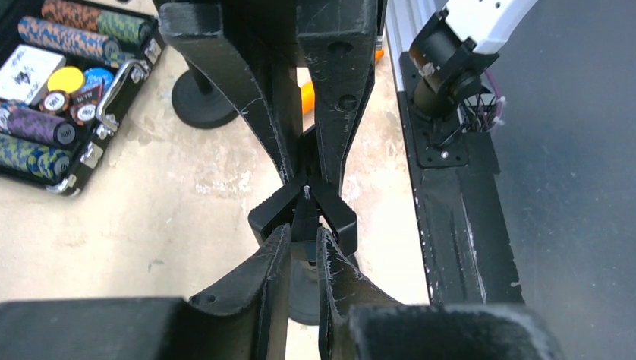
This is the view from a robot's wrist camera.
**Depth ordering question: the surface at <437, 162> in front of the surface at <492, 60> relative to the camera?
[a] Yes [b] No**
[b] No

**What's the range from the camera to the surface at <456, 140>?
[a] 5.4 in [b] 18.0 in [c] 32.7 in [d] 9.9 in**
[b] 18.0 in

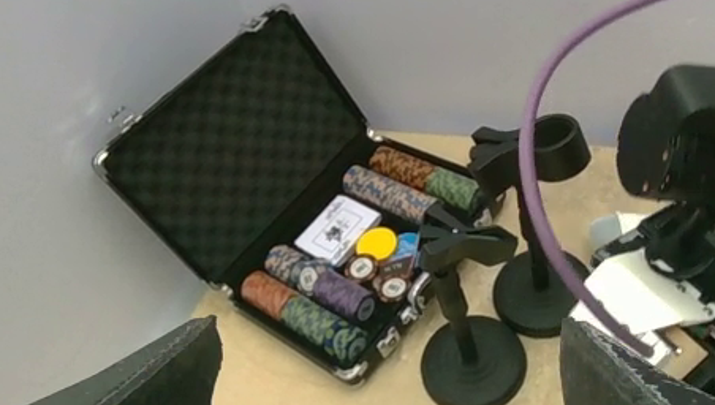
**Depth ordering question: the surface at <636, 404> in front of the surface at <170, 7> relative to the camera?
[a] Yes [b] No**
[a] Yes

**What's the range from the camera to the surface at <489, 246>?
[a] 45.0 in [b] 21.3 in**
[b] 21.3 in

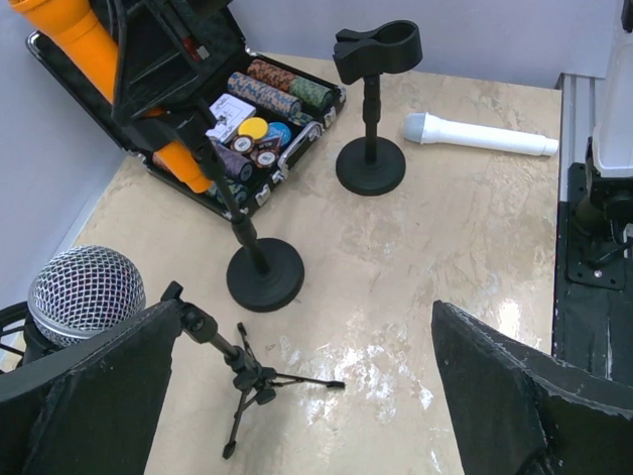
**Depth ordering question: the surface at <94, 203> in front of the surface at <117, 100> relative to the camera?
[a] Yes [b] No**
[b] No

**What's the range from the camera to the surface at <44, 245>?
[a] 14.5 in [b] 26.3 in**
[b] 26.3 in

